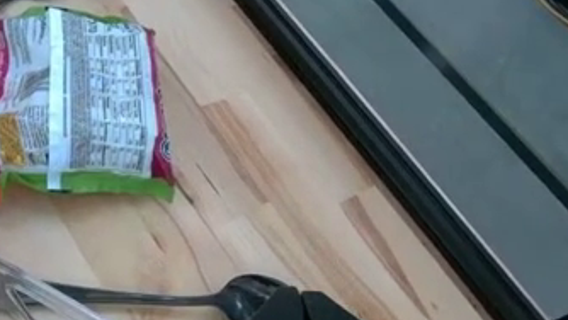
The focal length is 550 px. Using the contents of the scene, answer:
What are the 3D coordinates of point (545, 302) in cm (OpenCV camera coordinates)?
(74.6, 41.0, 159.4)

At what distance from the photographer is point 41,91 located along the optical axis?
1.071 ft

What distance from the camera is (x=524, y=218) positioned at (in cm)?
176.5

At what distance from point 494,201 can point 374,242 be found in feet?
4.888

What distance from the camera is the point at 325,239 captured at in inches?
15.32

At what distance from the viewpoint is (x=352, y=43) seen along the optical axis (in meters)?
2.008

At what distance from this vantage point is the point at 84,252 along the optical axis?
32.2cm

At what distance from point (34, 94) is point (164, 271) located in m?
0.131

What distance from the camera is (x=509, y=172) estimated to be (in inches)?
73.44

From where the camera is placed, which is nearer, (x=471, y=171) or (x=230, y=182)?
(x=230, y=182)

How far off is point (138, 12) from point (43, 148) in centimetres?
18.5

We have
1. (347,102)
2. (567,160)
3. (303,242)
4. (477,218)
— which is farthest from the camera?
(567,160)

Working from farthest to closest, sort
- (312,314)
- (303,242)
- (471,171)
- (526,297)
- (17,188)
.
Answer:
(471,171) → (526,297) → (303,242) → (17,188) → (312,314)

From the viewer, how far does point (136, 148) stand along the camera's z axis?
1.094 feet

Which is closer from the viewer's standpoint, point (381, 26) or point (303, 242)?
point (303, 242)

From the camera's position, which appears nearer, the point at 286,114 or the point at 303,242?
the point at 303,242

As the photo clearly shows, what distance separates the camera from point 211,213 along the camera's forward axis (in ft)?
1.211

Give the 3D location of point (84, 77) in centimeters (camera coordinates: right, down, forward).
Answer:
(-12.4, -5.0, 34.1)

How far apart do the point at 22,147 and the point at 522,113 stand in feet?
6.723

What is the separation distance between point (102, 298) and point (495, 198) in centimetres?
165.9

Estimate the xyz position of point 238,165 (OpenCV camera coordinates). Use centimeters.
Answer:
(-3.3, 0.5, 40.0)

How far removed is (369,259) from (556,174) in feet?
5.837

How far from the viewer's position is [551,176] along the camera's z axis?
6.328 feet
